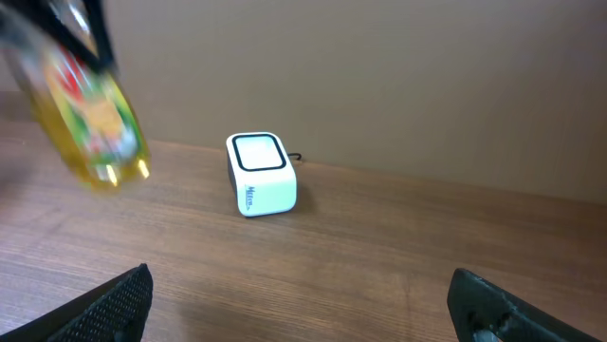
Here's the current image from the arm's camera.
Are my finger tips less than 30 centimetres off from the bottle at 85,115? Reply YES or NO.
YES.
